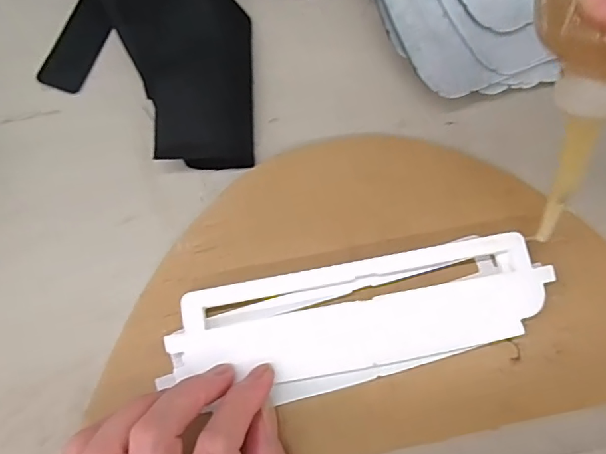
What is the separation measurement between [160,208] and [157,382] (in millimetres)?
93

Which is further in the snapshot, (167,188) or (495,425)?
(167,188)

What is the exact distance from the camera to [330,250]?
0.899 feet

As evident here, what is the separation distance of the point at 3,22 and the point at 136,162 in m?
0.131

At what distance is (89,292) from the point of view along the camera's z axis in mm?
280

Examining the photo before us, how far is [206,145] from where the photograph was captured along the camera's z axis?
0.284 metres

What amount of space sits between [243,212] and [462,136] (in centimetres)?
13.2

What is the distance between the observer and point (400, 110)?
0.967 feet

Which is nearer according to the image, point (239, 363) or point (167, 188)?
point (239, 363)

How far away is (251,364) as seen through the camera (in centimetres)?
25.3

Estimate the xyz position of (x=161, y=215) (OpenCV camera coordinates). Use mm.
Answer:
(-79, -6, 285)

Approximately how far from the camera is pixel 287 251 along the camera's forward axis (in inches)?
10.80

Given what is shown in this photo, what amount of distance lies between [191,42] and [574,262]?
24.1 centimetres

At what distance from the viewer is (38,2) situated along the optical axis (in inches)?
12.44

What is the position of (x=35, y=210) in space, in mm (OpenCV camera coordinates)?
(-149, -9, 286)

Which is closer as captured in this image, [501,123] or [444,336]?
[444,336]

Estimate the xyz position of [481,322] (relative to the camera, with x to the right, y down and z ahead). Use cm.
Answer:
(8.9, 4.7, 25.4)

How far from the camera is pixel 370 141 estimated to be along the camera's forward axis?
279 mm

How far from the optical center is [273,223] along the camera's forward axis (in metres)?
0.277

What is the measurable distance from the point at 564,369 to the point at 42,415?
26.2 cm

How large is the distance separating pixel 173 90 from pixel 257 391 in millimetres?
167
